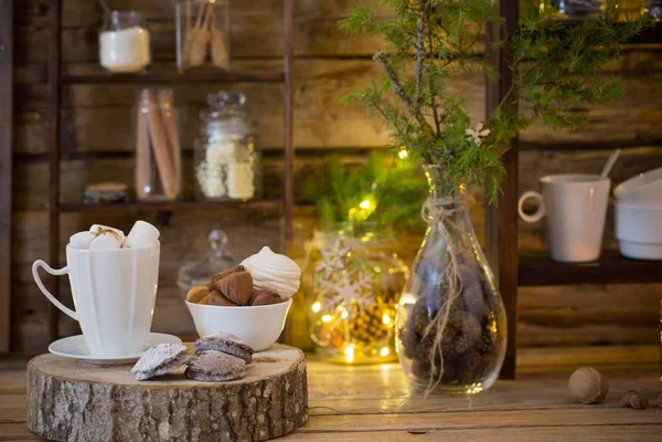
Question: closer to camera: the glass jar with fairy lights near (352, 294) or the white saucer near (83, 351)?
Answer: The white saucer

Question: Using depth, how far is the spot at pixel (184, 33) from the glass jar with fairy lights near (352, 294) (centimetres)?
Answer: 39.3 centimetres

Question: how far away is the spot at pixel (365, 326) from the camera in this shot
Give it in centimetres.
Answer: 162.2 centimetres

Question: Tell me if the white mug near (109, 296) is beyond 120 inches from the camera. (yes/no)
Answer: No

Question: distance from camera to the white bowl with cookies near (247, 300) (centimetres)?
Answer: 139.5 centimetres

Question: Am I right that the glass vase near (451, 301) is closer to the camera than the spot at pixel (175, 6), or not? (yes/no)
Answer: Yes

